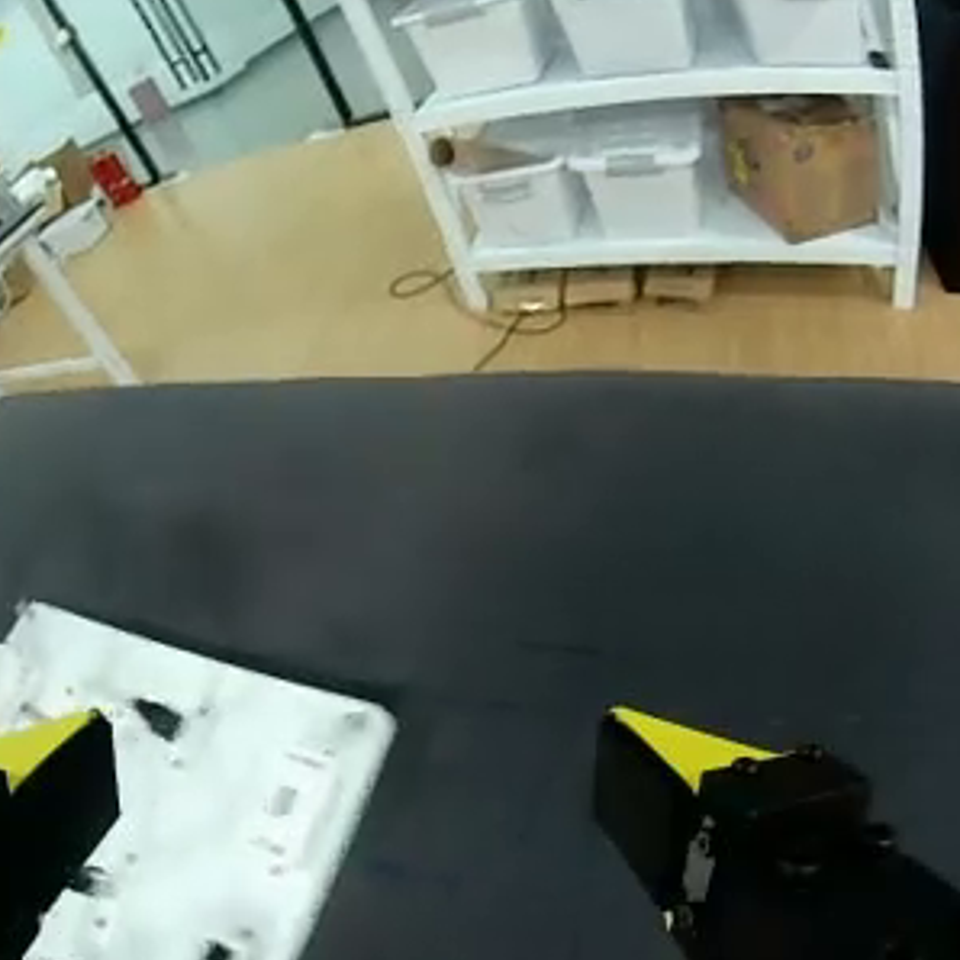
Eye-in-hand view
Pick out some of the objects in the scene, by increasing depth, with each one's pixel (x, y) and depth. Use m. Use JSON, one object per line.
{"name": "white metal shelf", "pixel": [723, 69], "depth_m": 0.982}
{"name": "cardboard box", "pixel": [806, 165], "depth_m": 1.054}
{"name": "white storage bin", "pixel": [639, 169], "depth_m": 1.263}
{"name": "white metal shelf", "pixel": [732, 233], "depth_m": 1.287}
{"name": "cardboard box", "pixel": [697, 285], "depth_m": 1.377}
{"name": "white storage bin", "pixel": [533, 204], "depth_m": 1.431}
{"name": "cardboard box", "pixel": [69, 162], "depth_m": 3.183}

